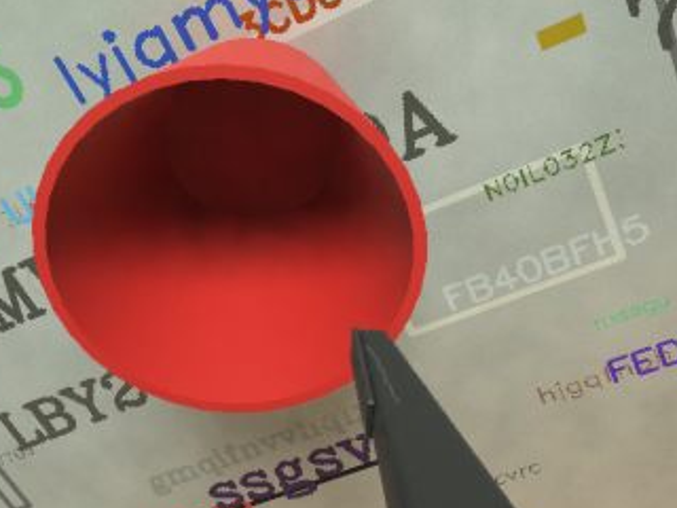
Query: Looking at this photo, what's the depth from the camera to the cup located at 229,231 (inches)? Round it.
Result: From the viewpoint of this photo, the cup located at 229,231 is 10 in away.
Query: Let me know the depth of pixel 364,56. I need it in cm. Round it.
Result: Measured from the camera, pixel 364,56 is 23 cm away.
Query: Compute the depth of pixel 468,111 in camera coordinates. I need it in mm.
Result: The range from the camera to pixel 468,111 is 240 mm.
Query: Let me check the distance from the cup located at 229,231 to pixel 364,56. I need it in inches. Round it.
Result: A straight line from the cup located at 229,231 to pixel 364,56 would be 3 in long.
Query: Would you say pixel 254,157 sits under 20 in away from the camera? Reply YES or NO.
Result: YES
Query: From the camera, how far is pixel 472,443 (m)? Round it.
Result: The distance from the camera to pixel 472,443 is 0.31 m.
